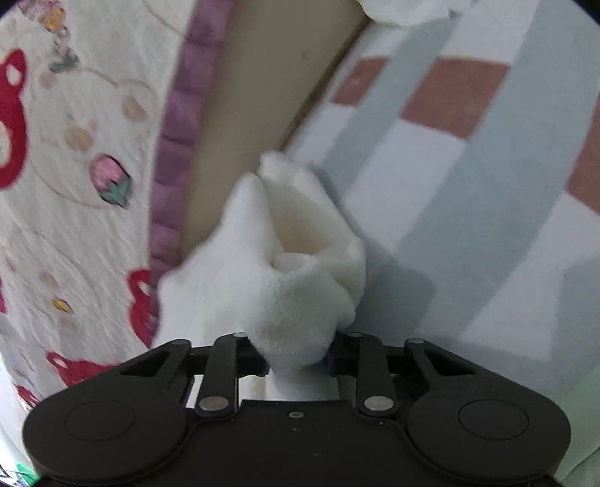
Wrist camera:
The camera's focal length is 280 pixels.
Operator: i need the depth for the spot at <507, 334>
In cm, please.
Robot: 8.3
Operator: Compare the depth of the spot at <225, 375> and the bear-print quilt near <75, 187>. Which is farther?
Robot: bear-print quilt near <75, 187>
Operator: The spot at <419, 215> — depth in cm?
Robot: 14.0
